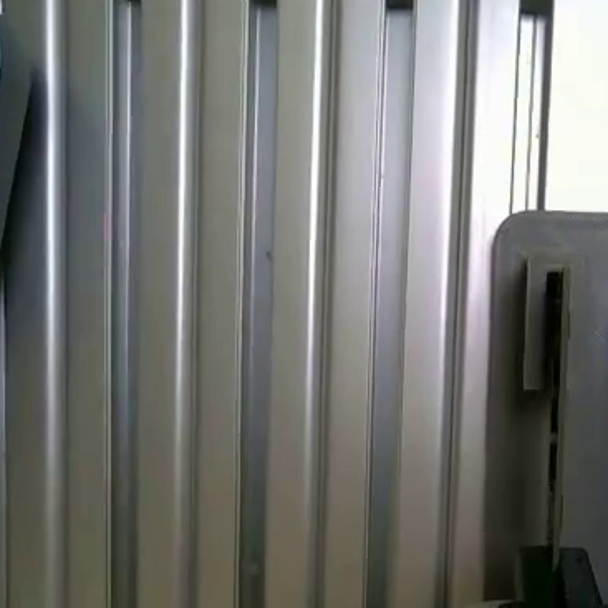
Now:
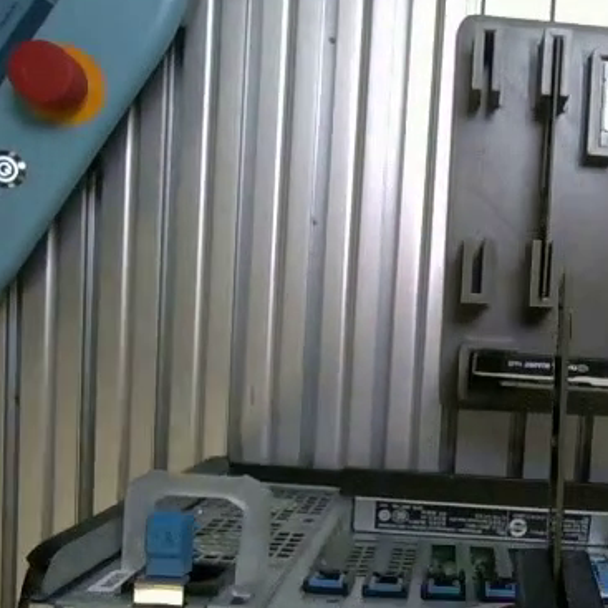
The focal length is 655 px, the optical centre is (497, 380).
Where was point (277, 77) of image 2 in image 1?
[178, 345]
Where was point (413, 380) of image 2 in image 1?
out of view
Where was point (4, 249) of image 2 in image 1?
out of view
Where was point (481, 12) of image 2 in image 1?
[538, 206]
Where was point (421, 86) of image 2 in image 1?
[433, 348]
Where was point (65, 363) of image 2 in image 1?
out of view
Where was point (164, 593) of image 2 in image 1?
out of view
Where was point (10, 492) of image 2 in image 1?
out of view
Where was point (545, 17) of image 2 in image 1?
out of view
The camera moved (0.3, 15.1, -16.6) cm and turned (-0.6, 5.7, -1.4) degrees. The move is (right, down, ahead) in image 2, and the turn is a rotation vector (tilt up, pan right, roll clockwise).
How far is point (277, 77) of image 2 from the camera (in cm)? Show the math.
Match in image 1: (178, 345)
Lens distortion: small
With the camera's turn undone = (178, 345) rotated by (0.6, -5.7, 1.4) degrees = (94, 327)
Parallax in y = 327 − 77 = 250 px
Pixels from centre = 327 − 380 = -53 px
Depth = (focal length × move down − pixels from centre × move ahead) ÷ parallax = (655 × 15.1 − (-53) × (-16.6)) ÷ 250 = (9890.5 − 879.8) ÷ 250 = 9010.7 ÷ 250 = 36.0 cm
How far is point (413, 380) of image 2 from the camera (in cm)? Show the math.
Match in image 1: out of view, so can't triangulate
Estimated depth ≈ 37.0 cm
